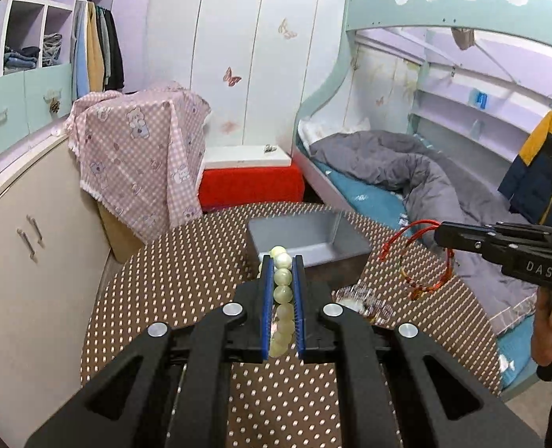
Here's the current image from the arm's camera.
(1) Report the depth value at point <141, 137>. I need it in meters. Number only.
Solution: 0.813
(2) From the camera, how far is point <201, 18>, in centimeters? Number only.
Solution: 107.3
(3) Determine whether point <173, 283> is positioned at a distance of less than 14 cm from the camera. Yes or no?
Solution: No.
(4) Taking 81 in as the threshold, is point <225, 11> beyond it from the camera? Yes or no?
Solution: No.
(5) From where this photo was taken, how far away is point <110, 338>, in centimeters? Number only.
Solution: 21.2
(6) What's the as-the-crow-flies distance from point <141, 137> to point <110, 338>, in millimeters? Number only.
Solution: 835
